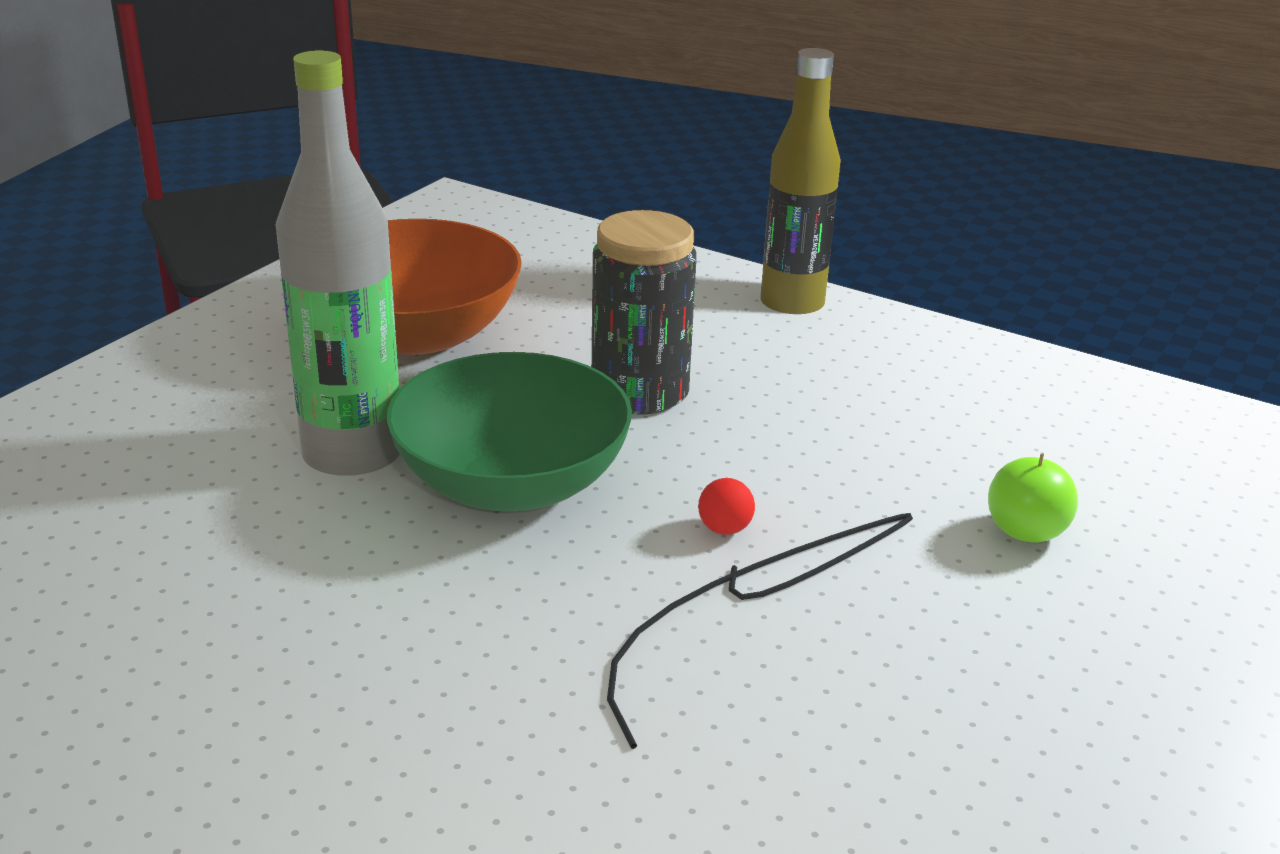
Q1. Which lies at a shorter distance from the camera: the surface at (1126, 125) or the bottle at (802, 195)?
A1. The bottle at (802, 195).

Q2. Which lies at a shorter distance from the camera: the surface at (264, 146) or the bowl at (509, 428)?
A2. The bowl at (509, 428).

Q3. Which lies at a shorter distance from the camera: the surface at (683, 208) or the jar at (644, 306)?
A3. The jar at (644, 306).

